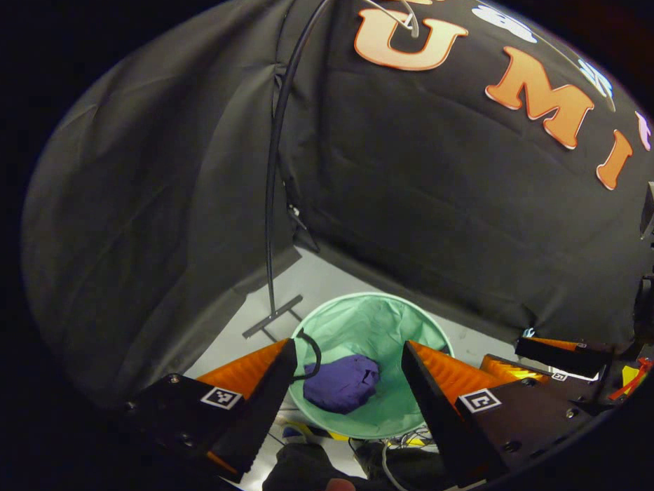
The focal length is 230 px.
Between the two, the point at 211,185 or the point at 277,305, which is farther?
the point at 277,305

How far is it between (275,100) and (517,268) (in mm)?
1149

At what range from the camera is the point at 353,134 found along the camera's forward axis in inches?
25.77

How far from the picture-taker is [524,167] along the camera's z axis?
41.7 centimetres

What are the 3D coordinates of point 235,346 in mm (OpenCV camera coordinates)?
(-388, 461, 777)

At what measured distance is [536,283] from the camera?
1.917 ft

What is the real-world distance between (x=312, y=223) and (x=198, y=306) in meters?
0.65

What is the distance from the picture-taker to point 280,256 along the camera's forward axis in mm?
1064

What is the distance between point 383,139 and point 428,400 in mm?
723

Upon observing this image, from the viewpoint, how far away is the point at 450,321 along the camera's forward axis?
898 millimetres

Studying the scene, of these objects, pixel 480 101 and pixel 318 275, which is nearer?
pixel 480 101

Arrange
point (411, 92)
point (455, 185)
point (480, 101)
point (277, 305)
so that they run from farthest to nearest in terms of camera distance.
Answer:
point (277, 305) → point (455, 185) → point (411, 92) → point (480, 101)

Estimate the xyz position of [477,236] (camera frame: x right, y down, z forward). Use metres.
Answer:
(0.508, -0.040, 0.641)

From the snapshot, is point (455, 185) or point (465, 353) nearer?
point (455, 185)

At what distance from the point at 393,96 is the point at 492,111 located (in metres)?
0.29

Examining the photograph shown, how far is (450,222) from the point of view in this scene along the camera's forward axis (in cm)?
66.9

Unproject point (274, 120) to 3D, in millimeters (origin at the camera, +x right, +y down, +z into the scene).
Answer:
(-103, -257, 342)

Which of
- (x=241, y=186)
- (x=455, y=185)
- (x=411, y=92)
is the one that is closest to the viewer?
(x=411, y=92)

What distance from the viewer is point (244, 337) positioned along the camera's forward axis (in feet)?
2.66

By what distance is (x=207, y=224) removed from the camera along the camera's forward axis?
69.6cm

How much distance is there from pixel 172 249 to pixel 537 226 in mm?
1192

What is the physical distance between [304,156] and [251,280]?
2.093 ft

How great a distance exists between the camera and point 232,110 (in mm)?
558
